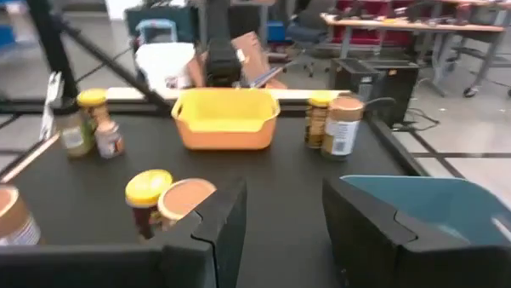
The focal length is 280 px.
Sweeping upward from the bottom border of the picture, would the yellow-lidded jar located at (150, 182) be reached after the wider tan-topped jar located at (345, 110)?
No.
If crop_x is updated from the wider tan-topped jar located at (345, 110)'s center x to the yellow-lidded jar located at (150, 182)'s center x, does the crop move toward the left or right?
Left.
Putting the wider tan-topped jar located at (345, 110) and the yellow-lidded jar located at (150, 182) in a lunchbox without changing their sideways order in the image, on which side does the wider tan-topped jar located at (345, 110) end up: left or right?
Right.
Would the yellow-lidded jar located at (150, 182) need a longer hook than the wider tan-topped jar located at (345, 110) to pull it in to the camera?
No.
